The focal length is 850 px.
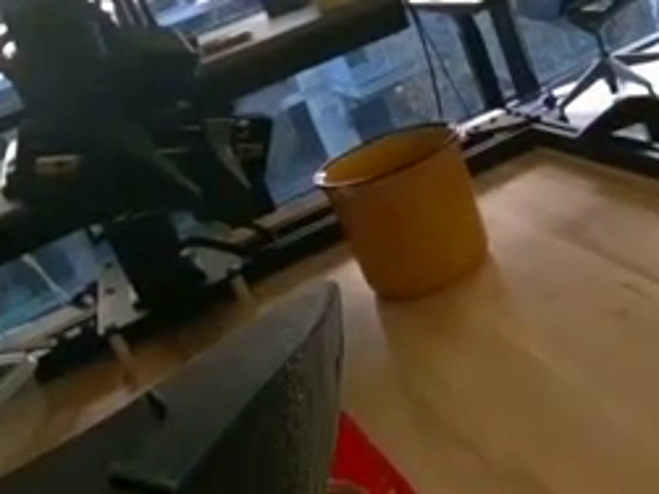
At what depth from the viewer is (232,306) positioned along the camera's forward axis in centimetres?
72.7

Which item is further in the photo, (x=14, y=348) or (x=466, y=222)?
(x=14, y=348)

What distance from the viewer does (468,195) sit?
0.610m

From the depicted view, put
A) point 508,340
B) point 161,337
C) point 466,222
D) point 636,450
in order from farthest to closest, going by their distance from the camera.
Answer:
point 161,337 > point 466,222 > point 508,340 > point 636,450

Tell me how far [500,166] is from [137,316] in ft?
1.125

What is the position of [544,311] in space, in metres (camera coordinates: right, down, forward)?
(0.130, 0.039, 0.505)

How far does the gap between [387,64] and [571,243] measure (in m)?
2.802

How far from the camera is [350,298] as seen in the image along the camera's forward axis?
2.120 feet

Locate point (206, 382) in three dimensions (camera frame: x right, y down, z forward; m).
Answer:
(-0.011, 0.012, 0.082)

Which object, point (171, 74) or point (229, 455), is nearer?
point (229, 455)

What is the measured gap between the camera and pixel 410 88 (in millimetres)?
3327

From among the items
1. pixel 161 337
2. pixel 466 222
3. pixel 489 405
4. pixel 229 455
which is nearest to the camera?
pixel 229 455

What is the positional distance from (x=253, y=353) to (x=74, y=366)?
26.92 inches

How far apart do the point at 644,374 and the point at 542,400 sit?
0.053m

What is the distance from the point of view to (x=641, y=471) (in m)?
0.353

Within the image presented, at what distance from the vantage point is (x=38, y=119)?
0.572m

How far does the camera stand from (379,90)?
3.311 meters

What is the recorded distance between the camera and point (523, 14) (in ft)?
10.958

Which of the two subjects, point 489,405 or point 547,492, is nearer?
point 547,492

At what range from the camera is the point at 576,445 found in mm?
386

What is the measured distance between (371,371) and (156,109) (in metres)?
0.243

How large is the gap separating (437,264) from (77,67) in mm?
285

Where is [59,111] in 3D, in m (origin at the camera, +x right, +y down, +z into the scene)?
(-0.171, -0.088, 0.576)
